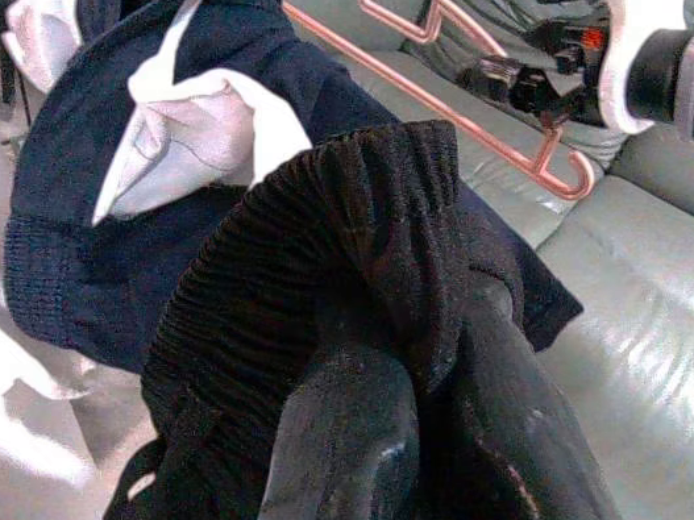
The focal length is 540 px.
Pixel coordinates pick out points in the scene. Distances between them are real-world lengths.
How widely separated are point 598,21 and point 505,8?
751mm

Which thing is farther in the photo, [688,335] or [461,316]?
[688,335]

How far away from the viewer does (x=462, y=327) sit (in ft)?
0.22

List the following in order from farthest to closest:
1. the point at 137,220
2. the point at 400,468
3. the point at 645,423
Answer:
1. the point at 645,423
2. the point at 137,220
3. the point at 400,468

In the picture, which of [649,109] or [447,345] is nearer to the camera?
[447,345]

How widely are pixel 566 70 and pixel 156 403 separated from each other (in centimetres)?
28.1

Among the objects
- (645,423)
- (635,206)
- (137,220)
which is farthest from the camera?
(635,206)

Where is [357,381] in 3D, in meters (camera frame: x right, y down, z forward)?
(0.001, 0.014, 0.061)

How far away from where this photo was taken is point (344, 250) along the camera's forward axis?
8.3 cm

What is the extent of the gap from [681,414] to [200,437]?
64.1 centimetres

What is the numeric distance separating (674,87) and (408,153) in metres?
0.26

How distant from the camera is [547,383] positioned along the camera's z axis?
60 millimetres

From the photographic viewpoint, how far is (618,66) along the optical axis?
27.5cm

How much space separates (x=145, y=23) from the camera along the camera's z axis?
249 millimetres

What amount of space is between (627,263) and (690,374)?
0.18 meters

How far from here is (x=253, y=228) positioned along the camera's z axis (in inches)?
3.77

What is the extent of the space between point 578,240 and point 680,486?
1.084 feet

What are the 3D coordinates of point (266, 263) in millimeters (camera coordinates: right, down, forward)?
(-15, 1, 100)

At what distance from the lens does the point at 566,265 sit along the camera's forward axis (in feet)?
2.25

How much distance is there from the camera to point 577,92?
0.30 meters

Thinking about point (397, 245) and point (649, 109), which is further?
point (649, 109)

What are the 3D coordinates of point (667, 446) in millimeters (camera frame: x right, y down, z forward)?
(370, 217, 596)

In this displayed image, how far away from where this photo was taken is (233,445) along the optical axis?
11.1cm
